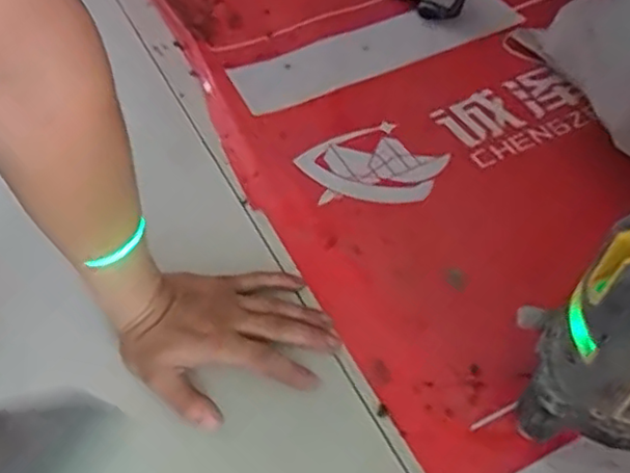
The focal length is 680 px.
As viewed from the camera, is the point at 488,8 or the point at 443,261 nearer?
the point at 443,261

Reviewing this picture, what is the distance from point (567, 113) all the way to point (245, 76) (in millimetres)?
334

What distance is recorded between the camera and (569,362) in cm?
43.9

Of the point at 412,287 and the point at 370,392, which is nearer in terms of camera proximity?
the point at 370,392

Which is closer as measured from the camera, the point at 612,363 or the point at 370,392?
the point at 612,363

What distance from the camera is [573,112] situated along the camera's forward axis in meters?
0.696

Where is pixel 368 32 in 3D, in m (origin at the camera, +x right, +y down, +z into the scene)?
(0.062, -0.235, 0.791)

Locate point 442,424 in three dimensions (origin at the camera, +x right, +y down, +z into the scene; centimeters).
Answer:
(9.2, 13.7, 50.2)

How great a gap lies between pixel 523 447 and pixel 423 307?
0.134m

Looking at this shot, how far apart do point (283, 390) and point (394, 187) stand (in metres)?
0.231

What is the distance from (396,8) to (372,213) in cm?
31.2

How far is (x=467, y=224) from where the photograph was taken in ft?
2.036

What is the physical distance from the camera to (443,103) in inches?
28.07

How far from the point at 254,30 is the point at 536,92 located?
31.9cm

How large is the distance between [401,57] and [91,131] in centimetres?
48.6

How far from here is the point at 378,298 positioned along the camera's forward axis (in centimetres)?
57.6

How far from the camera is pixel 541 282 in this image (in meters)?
0.567

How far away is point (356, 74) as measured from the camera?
29.76 inches

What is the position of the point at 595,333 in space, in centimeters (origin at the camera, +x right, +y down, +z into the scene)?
(16.0, 5.5, 40.2)

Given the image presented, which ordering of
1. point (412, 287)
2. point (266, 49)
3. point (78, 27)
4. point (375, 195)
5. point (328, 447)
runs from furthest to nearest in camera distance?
1. point (266, 49)
2. point (375, 195)
3. point (412, 287)
4. point (328, 447)
5. point (78, 27)

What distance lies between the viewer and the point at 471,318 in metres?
0.562

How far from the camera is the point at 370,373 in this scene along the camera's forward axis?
1.724ft

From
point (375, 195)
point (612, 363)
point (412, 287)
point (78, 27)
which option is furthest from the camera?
point (375, 195)
